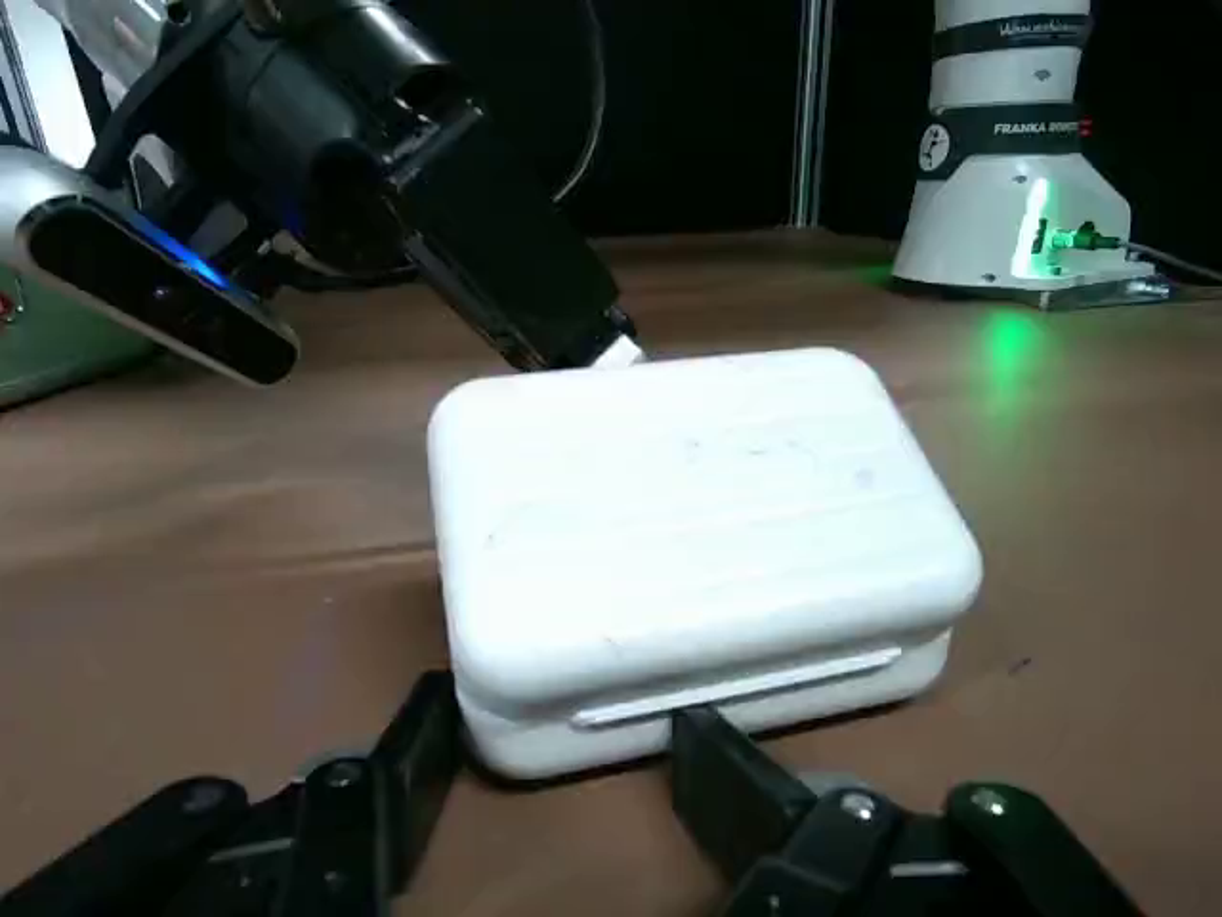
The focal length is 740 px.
Query: How long is it, the lid, in cm?
Result: 10.7
